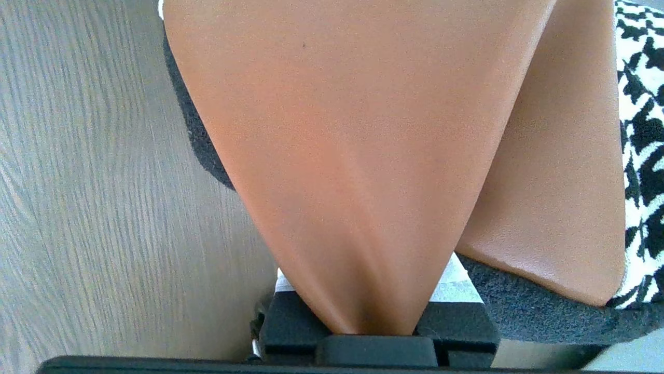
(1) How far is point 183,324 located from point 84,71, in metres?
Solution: roughly 0.360 metres
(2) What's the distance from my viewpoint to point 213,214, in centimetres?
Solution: roughly 48.3 centimetres
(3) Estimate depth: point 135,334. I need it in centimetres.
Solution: roughly 46.8 centimetres
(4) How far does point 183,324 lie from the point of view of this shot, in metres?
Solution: roughly 0.504 metres
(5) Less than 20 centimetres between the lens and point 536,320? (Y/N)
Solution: Y
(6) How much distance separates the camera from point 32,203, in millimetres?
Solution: roughly 365 millimetres
